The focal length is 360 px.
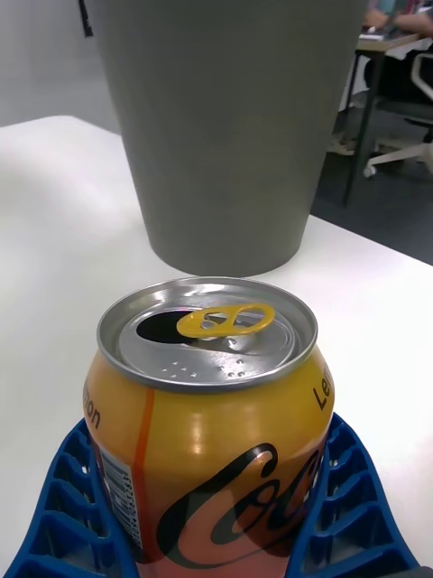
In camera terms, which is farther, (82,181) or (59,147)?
(59,147)

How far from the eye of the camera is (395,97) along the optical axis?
167.9 cm

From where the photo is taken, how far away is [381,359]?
0.811ft

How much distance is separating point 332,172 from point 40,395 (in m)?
2.149

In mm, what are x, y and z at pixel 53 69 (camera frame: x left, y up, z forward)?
(530, 739, 1166)

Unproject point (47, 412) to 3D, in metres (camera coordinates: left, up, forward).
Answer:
(0.104, -0.076, 0.221)

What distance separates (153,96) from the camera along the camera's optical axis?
220mm

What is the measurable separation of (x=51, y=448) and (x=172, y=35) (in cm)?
24.1

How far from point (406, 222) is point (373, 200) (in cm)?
23.5

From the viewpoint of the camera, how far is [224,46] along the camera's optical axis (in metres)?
0.191

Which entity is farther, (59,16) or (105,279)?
(59,16)

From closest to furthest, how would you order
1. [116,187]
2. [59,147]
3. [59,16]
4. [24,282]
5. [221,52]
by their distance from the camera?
[221,52], [24,282], [116,187], [59,147], [59,16]

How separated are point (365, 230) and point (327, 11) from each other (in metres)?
1.521

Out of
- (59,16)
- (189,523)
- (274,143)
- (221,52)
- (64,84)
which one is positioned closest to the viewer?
(189,523)

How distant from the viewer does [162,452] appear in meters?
0.077

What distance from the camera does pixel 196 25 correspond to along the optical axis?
0.603 feet

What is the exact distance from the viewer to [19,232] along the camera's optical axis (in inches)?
15.10

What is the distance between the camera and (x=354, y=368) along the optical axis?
243mm

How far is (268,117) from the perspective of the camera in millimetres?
223

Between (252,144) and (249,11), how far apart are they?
0.238 feet

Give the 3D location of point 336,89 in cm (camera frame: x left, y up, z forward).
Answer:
(-8.3, 13.7, 23.7)

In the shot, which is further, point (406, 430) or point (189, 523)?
point (406, 430)

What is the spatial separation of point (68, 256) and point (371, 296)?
0.284 metres
